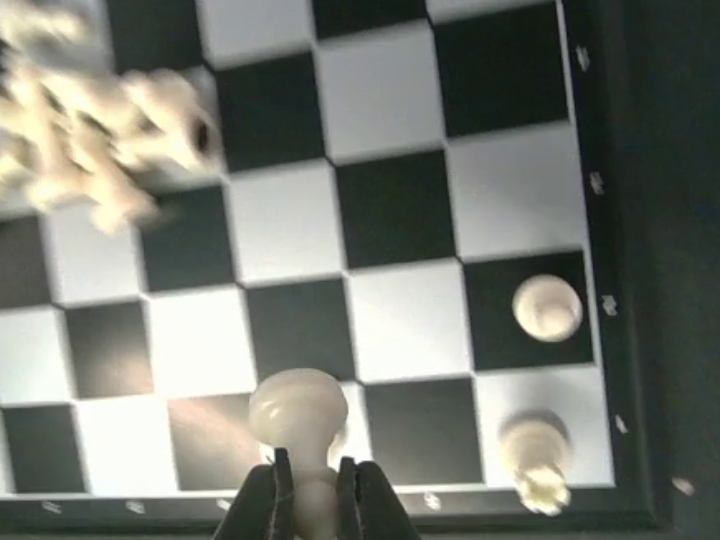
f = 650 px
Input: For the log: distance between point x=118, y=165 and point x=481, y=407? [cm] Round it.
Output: Looks like 12 centimetres.
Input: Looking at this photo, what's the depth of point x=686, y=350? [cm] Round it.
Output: Around 19 centimetres.
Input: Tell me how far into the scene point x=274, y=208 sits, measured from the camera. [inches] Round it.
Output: Looks like 7 inches.
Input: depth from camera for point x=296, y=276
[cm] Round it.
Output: Around 18 centimetres.
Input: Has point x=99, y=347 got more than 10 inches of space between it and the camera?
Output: no
